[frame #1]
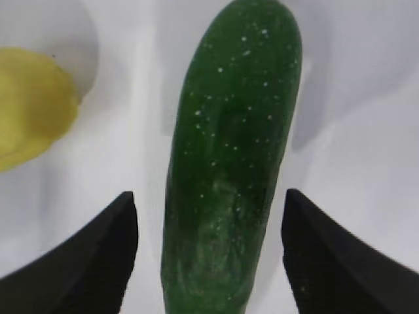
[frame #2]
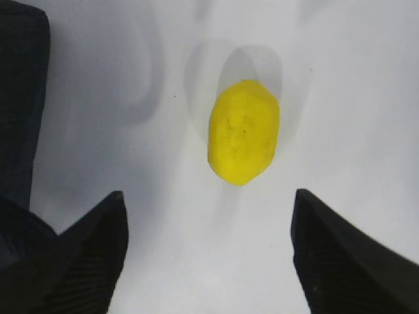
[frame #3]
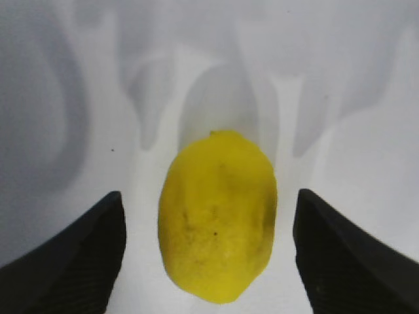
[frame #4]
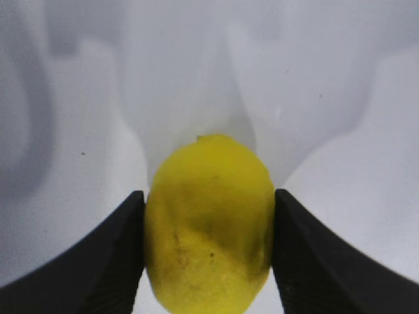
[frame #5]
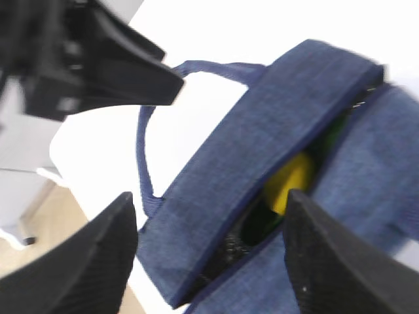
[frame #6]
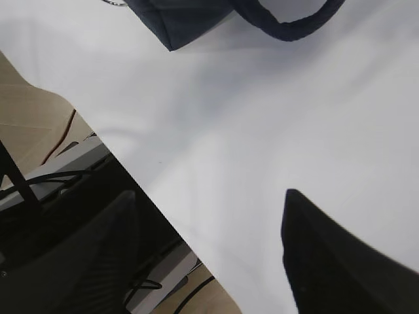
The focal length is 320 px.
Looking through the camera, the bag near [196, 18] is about 27.4 centimetres away.
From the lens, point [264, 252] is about 36.6 centimetres away.
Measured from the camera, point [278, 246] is 36.3 centimetres away.
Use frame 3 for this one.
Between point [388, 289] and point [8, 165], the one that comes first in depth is point [388, 289].
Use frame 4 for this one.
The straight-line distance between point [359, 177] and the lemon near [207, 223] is 7.5 centimetres.
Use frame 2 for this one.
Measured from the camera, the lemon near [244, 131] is 19.4 centimetres away.
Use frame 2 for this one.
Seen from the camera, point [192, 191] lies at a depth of 24.9 centimetres.
